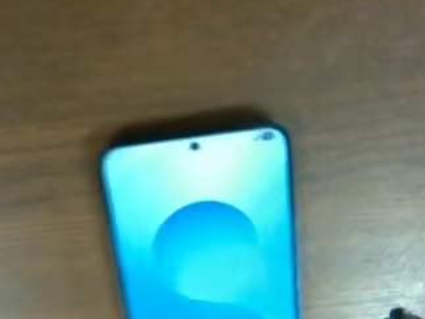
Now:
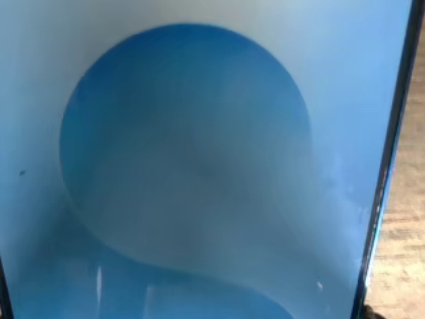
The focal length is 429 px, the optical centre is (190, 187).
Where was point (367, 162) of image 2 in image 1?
[286, 278]
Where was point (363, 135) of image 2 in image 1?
[282, 267]
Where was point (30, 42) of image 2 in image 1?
[147, 241]
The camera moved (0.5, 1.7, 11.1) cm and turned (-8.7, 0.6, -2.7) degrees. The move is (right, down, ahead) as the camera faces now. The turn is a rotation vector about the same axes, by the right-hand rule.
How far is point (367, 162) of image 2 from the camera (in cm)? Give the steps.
Same point in image 1: (286, 278)
Lens distortion: small
With the camera's turn undone = (286, 278) rotated by (8.7, -0.6, 2.7) degrees = (277, 216)
Shift in x = 277 − 367 = -90 px
Pixels from centre = 277 − 190 = 87 px
Depth = (focal length × move right − pixels from centre × move ahead) / shift = (429 × 0.5 − 87 × 11.1) / (-90) = (214.5 − 965.7) / (-90) = -751.2 / (-90) = 8.3 cm
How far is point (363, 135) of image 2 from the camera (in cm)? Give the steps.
Same point in image 1: (282, 267)
Lens distortion: small
With the camera's turn undone = (282, 267) rotated by (8.7, -0.6, 2.7) degrees = (273, 205)
Shift in x = 273 − 363 = -90 px
Pixels from centre = 273 − 190 = 83 px
Depth = (focal length × move right − pixels from centre × move ahead) / shift = (429 × 0.5 − 83 × 11.1) / (-90) = (214.5 − 921.3) / (-90) = -706.8 / (-90) = 7.9 cm
